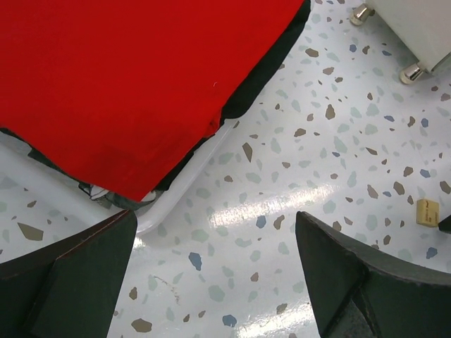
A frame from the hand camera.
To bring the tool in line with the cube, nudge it right.
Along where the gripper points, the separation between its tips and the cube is 0.112 meters.
